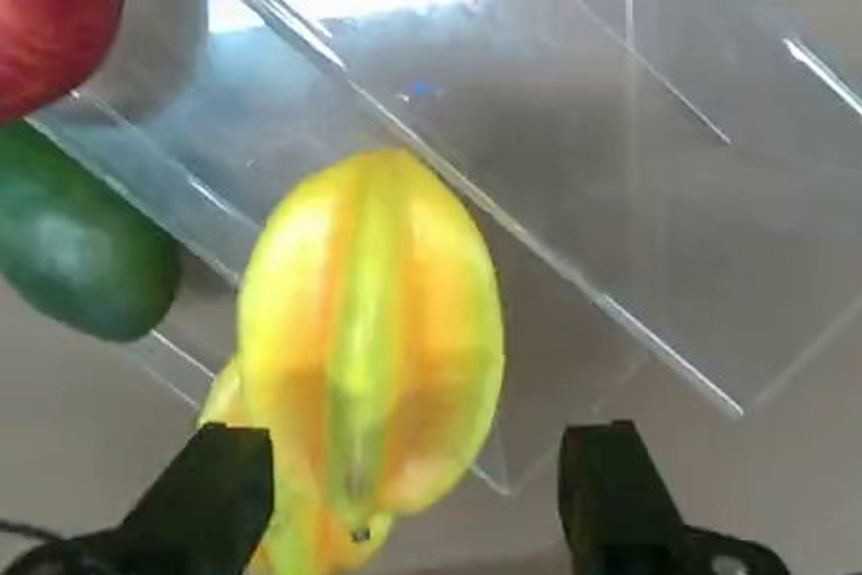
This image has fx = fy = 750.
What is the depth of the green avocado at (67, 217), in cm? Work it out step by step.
Actual size: about 4.6 cm
Endpoints: (13, 286), (97, 180)
Apparent size = sqrt((97 - 13)^2 + (286 - 180)^2) = 135 px
Distance = focal length * actual size / apparent size = 750 * 4.6 / 135 = 25.6 cm
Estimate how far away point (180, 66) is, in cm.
31.3
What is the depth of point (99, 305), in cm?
25.0
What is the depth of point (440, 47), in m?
0.314
